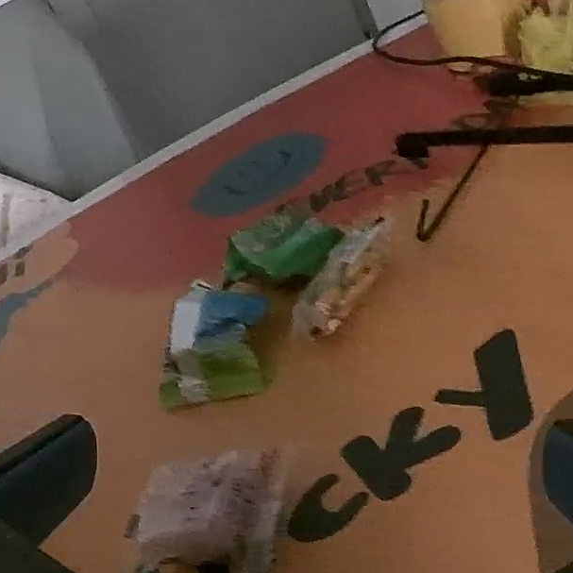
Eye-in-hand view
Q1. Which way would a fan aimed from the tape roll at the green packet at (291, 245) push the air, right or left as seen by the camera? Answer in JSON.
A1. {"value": "left"}

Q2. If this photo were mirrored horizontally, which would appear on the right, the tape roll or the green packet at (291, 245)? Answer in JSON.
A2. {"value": "the green packet"}

